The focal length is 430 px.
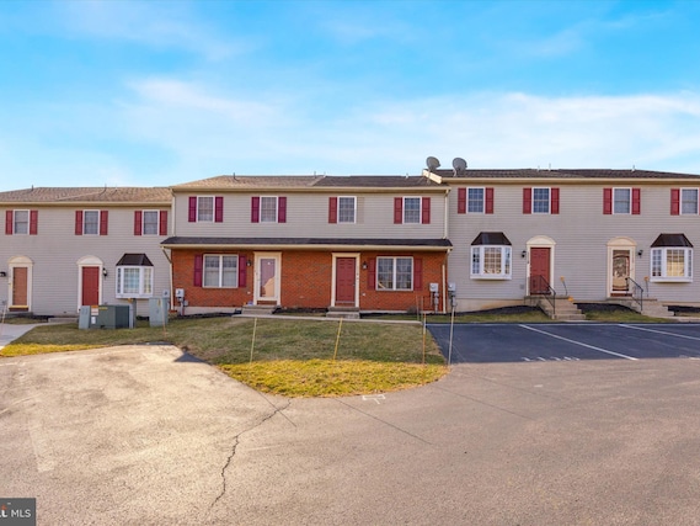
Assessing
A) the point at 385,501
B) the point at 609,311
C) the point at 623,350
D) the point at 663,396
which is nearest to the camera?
the point at 385,501

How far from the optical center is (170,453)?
480cm

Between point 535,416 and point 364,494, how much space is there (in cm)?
316

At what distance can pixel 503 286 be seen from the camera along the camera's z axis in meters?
20.9

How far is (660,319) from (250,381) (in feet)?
57.4

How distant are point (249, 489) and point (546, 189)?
829 inches

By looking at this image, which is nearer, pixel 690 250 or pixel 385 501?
pixel 385 501

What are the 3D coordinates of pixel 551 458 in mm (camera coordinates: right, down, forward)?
(2108, 2047, 4513)

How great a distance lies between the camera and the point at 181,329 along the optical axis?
15.5 meters

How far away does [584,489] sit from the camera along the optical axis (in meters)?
3.85

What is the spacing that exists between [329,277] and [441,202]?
648 cm

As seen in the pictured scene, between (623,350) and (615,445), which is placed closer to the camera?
(615,445)

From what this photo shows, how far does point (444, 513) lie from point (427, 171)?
21.7 meters

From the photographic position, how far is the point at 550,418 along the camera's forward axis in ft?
19.1

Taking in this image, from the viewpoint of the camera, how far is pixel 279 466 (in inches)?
174

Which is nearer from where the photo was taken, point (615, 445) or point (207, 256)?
point (615, 445)

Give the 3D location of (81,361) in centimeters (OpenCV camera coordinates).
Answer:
(-653, 240, 1034)

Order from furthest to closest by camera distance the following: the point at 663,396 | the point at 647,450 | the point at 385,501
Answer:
1. the point at 663,396
2. the point at 647,450
3. the point at 385,501

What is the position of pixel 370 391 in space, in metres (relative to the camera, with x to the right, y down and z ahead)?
(0.35, 2.19, 7.35)

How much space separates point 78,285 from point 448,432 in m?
22.8

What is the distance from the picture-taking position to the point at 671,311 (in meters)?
19.6

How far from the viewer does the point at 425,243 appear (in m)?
19.9

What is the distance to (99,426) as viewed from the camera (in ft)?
18.9
